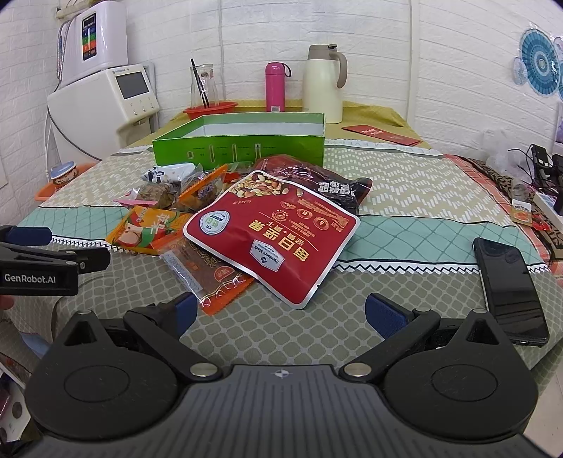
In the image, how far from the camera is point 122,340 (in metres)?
0.07

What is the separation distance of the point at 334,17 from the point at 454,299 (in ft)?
2.93

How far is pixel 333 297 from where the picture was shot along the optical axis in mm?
198

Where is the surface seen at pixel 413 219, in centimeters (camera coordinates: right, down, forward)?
(15.5, -1.2, 28.4)

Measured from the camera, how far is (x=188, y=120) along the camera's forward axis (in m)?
0.87

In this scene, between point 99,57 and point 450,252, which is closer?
point 450,252

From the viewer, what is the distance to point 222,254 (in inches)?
8.53

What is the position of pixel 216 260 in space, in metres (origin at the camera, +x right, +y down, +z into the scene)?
(-0.057, 0.027, 0.219)

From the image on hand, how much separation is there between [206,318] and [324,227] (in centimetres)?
12.5

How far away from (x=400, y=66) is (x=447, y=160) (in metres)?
0.48

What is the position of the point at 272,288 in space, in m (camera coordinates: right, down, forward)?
(-0.008, 0.046, 0.204)

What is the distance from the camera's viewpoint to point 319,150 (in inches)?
14.01

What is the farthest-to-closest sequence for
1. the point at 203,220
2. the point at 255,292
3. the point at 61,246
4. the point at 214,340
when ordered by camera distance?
1. the point at 61,246
2. the point at 203,220
3. the point at 255,292
4. the point at 214,340

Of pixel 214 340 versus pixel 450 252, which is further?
pixel 450 252

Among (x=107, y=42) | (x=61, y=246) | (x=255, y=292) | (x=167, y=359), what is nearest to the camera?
(x=167, y=359)

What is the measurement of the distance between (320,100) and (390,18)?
1.379ft

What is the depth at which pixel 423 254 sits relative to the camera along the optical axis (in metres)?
0.23

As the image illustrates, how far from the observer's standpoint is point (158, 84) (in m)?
0.83

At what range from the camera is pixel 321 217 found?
23.8 centimetres

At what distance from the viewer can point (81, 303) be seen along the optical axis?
177 millimetres

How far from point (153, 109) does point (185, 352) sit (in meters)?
1.02

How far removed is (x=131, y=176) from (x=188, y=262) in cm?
33.3

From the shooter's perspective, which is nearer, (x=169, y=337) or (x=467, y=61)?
(x=169, y=337)
